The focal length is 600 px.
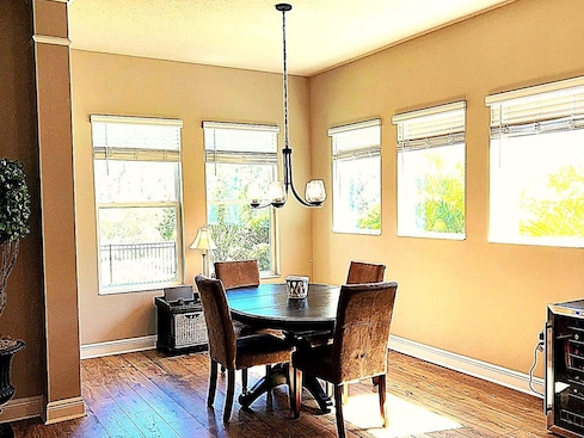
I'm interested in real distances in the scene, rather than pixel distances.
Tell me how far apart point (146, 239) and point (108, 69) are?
65.1 inches

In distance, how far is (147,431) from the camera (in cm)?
375

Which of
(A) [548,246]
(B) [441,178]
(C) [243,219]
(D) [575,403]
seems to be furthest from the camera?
(C) [243,219]

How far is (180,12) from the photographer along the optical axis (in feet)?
14.9

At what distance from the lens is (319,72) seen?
664 cm

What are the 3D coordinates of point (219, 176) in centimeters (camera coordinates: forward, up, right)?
(636, 45, -77)

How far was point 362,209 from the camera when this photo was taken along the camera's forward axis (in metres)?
6.13

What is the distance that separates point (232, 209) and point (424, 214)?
2.17 m

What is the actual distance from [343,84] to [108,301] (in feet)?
10.6

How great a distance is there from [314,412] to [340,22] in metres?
2.99

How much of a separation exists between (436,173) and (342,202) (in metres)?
1.53

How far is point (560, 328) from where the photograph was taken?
3.45 metres

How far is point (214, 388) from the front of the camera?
4.18 m

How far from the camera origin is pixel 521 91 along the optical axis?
419 cm

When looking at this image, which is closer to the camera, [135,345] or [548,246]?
[548,246]

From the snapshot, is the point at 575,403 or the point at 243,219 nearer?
the point at 575,403

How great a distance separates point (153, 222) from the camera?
6.02 metres

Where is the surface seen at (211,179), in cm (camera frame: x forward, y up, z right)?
(631, 41, -84)

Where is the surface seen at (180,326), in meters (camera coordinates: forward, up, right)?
(5.58, -1.00, -1.03)

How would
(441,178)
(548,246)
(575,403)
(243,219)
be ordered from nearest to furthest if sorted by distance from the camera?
(575,403) < (548,246) < (441,178) < (243,219)

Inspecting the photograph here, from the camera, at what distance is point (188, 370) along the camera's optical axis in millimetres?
5125

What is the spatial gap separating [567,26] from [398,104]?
1.80 m

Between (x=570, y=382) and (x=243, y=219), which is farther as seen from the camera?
(x=243, y=219)
